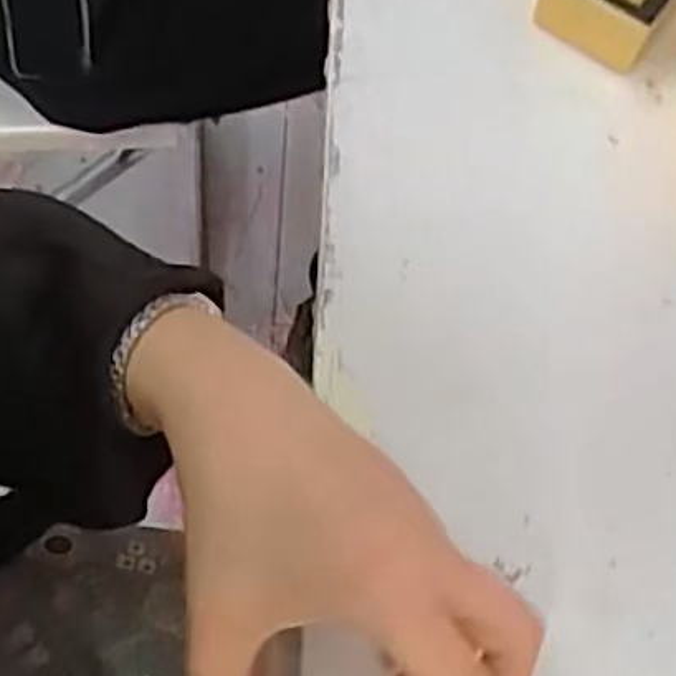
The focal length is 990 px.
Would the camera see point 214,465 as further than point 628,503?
No

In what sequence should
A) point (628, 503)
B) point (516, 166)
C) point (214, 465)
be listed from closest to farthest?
1. point (214, 465)
2. point (628, 503)
3. point (516, 166)

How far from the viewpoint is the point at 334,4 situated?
0.514m

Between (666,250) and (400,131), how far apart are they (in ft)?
0.440

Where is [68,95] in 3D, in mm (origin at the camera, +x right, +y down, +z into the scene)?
(-207, -184, 790)

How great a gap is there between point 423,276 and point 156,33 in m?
0.416

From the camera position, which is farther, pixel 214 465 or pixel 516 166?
pixel 516 166

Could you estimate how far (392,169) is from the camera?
18.48 inches

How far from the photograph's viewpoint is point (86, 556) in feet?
1.735

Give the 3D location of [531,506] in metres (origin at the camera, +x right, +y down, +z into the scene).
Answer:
(0.079, 0.069, 0.399)

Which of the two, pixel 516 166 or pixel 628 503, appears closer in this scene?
pixel 628 503

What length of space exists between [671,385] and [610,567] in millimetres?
88

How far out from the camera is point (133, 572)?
53.0cm

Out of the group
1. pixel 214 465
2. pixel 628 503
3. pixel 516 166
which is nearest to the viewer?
pixel 214 465

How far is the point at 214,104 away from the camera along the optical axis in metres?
0.819

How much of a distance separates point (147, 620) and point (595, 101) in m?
0.345

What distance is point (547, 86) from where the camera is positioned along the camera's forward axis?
498mm

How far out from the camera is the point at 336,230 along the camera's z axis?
0.451m

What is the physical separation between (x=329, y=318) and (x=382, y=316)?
0.075ft

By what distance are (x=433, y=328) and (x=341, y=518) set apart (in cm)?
16.4

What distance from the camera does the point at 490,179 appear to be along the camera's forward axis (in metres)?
0.471

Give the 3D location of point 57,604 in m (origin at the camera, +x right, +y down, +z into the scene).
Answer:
(-0.144, 0.136, 0.495)

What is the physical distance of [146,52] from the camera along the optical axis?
0.774 meters
